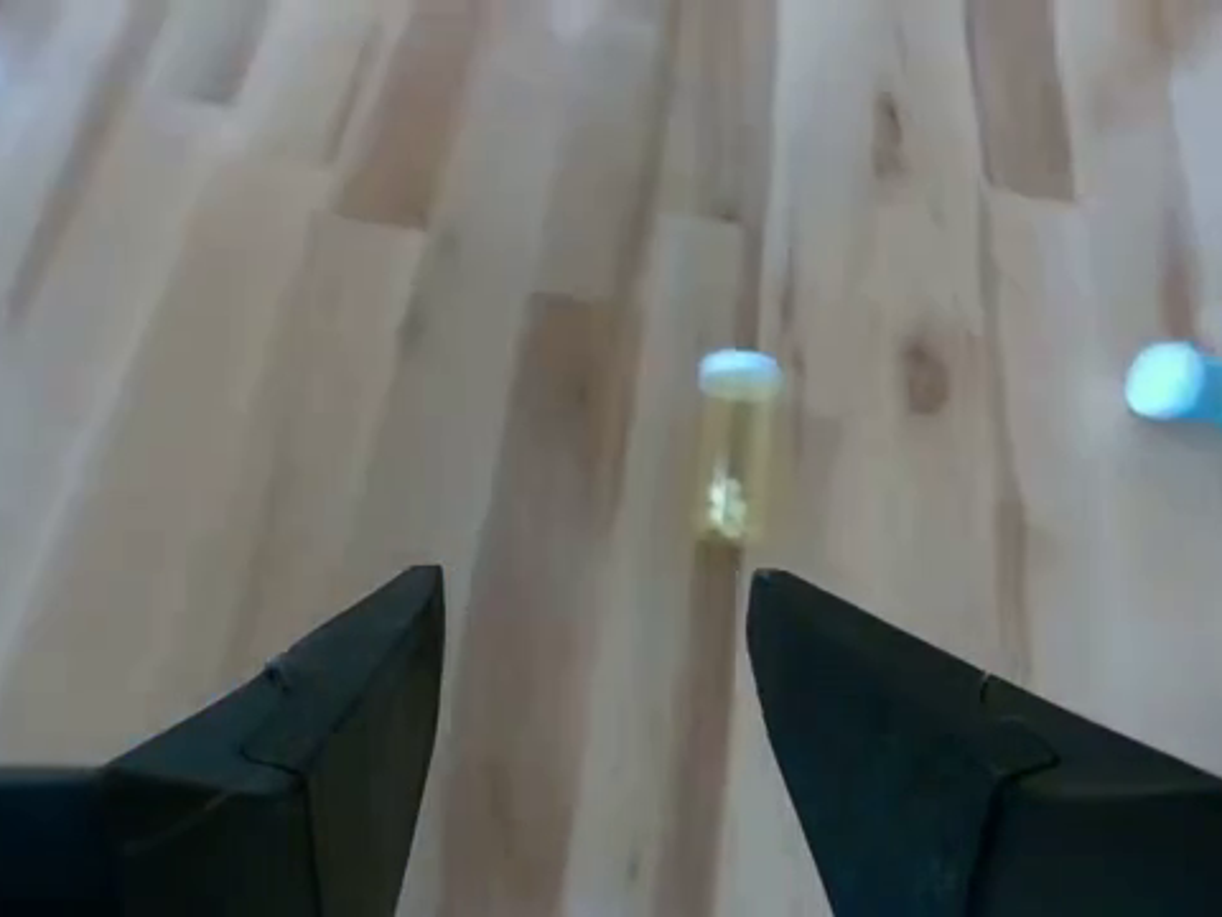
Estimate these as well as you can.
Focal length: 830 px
If the image were spun a whole turn in its own plane, would the yellow bottle at pixel (739,378) lie to the right or left of the blue bottle at pixel (1185,385)? Left.
Picture this frame reflected across its vertical center line. On which side of the yellow bottle at pixel (739,378), left or right, does the blue bottle at pixel (1185,385) land? Left.
